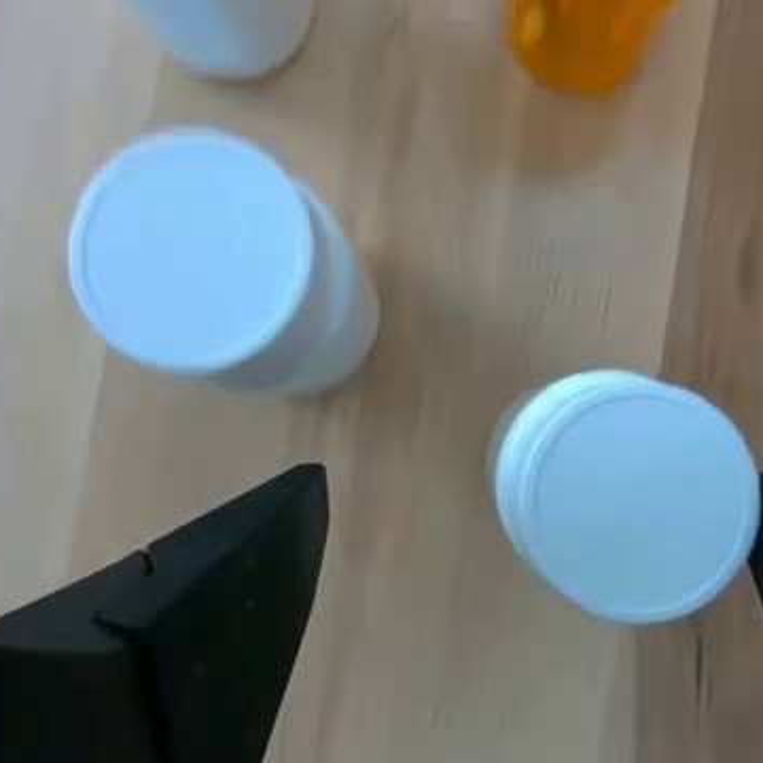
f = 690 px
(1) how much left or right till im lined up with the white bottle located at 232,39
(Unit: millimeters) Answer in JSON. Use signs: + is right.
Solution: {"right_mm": -66}
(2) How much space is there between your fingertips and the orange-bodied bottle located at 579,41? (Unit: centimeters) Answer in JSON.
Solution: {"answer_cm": 10.8}
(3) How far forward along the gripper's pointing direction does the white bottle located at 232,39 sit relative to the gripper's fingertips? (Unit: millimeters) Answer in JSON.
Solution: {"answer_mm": 71}
